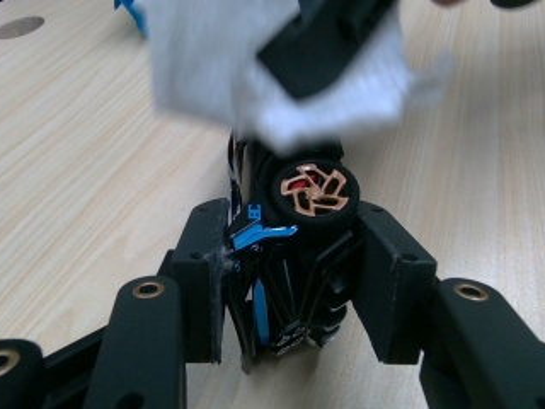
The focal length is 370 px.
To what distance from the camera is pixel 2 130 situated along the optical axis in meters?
0.231

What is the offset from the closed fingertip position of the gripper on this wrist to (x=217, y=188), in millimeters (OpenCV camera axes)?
(-32, -16, 71)

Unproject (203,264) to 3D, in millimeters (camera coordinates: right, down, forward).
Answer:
(-13, 12, 71)

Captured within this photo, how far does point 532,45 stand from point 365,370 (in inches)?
9.67

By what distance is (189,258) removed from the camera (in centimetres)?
7.2

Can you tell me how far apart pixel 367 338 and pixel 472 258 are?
0.183 ft

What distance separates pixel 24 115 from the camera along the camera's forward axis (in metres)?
0.241

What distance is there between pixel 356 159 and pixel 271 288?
0.405 feet

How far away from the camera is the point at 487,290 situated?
0.234 ft

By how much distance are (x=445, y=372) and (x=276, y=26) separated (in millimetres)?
78

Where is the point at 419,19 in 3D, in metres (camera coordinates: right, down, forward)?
(0.111, -0.140, 0.285)

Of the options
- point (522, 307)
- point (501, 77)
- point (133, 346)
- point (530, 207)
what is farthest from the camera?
point (501, 77)

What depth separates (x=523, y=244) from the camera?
6.03 inches

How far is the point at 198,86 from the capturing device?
3.34 inches

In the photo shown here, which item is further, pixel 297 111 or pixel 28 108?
pixel 28 108

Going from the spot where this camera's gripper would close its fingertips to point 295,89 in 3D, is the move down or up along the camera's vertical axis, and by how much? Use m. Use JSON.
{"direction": "up", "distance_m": 0.036}

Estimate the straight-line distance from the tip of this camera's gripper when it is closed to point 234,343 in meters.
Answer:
0.043

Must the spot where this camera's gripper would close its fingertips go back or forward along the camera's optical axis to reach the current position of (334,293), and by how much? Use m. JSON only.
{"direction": "back", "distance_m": 0.029}

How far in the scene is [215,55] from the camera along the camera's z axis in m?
0.083

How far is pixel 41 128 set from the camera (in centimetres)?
23.0

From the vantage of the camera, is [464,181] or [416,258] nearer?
[416,258]

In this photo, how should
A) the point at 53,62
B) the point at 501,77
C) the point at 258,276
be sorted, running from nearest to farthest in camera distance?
1. the point at 258,276
2. the point at 501,77
3. the point at 53,62

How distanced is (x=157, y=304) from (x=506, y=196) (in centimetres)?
16.5

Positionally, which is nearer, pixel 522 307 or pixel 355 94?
pixel 355 94

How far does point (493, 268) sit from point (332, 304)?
3.67 inches

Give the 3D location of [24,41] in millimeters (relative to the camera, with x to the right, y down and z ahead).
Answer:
(-223, -146, 319)

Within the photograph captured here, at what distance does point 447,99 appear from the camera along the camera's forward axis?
0.218m
